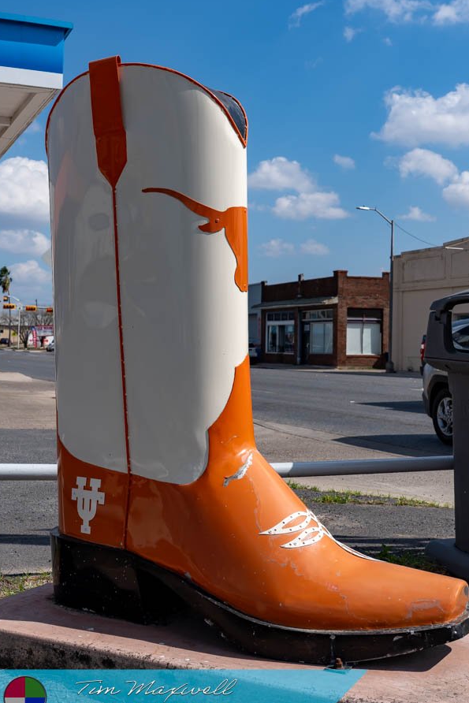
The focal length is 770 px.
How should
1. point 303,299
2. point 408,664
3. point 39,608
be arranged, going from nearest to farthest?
point 408,664 → point 39,608 → point 303,299

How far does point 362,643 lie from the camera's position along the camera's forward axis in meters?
1.78

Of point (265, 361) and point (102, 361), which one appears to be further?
point (265, 361)

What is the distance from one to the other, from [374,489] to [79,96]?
14.8 feet

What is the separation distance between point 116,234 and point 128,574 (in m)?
0.88

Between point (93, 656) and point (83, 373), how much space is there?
0.71 meters

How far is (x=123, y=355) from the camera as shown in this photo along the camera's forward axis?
1988mm

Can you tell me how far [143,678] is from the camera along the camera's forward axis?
1807 millimetres

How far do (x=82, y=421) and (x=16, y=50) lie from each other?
8.71m

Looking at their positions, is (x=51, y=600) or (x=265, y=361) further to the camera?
(x=265, y=361)

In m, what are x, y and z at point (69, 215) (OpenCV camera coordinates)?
(-0.44, -0.36, 2.06)

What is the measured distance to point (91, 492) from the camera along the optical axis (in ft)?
6.78

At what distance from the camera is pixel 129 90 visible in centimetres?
193

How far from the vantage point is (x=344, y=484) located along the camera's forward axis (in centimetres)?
611

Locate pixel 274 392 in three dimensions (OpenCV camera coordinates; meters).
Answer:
(0.96, 0.96, 18.26)

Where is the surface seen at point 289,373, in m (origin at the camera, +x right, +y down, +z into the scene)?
(2.27, 0.89, 31.60)

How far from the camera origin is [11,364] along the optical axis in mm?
35125

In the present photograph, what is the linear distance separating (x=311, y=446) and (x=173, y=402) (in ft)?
22.7

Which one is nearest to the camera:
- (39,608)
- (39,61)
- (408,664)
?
(408,664)

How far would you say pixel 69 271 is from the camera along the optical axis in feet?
6.80

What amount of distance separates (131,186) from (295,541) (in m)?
0.97

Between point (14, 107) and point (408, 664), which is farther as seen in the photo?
point (14, 107)

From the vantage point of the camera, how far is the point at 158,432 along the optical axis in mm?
1966
